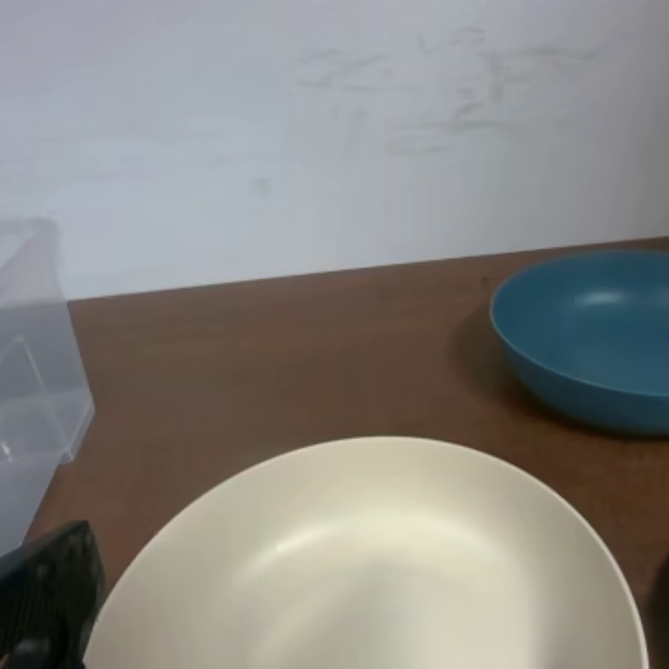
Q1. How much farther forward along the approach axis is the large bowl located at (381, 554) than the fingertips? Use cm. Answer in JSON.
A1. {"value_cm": 15.2}

